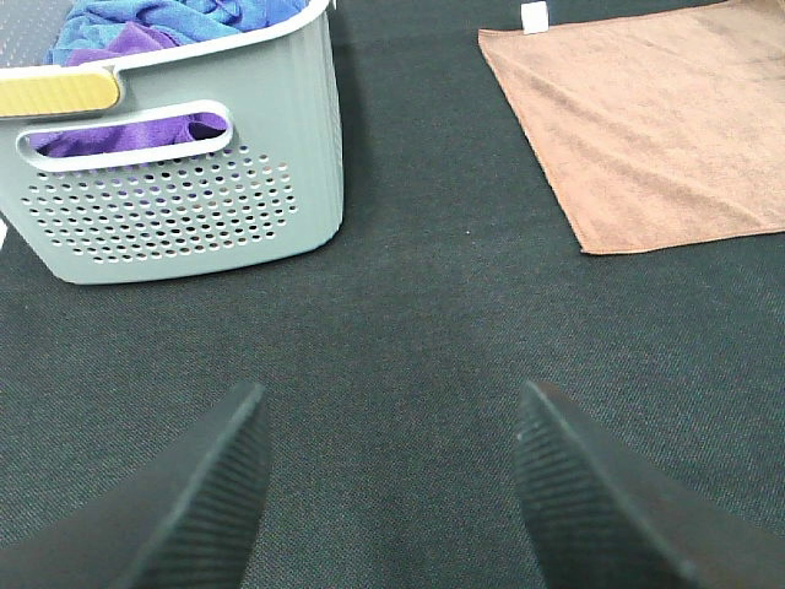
Measured from the camera, the grey basket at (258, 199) is 16 inches away.
With the gripper as reference, the grey basket sits to the left.
